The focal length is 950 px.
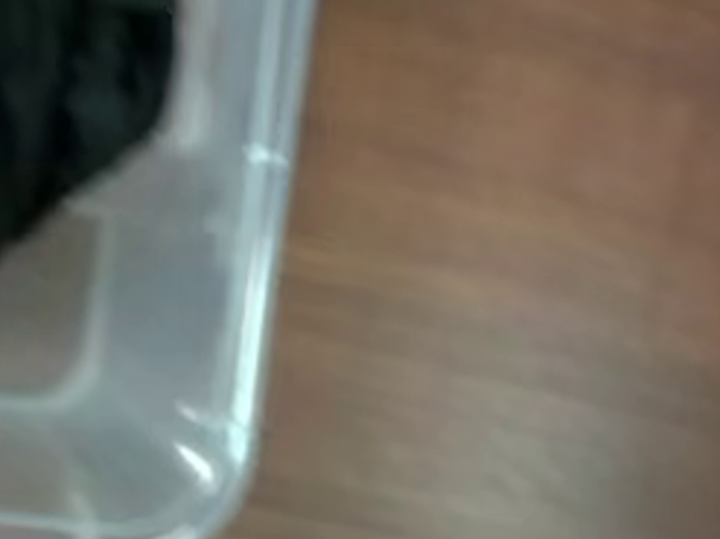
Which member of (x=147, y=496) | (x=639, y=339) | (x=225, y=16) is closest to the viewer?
(x=147, y=496)

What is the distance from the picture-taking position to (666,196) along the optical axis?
1.340 ft

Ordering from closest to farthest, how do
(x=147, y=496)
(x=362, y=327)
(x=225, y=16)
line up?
(x=147, y=496)
(x=225, y=16)
(x=362, y=327)

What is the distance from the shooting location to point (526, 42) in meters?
0.39

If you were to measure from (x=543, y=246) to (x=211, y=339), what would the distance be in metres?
0.21

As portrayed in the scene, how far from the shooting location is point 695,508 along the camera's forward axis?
41.0 centimetres

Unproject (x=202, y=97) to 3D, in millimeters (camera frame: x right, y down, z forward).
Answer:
(-39, -43, 234)

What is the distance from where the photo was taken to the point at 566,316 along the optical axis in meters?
0.39

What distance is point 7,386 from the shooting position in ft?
0.99

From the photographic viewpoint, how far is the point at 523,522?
379 millimetres

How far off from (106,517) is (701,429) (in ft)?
0.94

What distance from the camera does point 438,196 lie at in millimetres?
369

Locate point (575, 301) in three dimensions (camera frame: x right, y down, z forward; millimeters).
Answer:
(79, 13, 391)

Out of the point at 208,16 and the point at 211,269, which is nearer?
the point at 211,269

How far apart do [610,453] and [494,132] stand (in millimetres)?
132

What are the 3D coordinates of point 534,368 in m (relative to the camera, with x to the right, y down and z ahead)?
(0.063, 0.038, 0.383)

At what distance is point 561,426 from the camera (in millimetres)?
387

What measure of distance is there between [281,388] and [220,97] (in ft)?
0.48

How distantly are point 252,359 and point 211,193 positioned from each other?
4.5 centimetres

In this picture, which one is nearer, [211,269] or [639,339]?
[211,269]

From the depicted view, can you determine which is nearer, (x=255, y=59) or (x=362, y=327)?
(x=255, y=59)

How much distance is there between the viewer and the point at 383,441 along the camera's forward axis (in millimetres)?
359

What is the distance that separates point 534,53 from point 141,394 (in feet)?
0.65
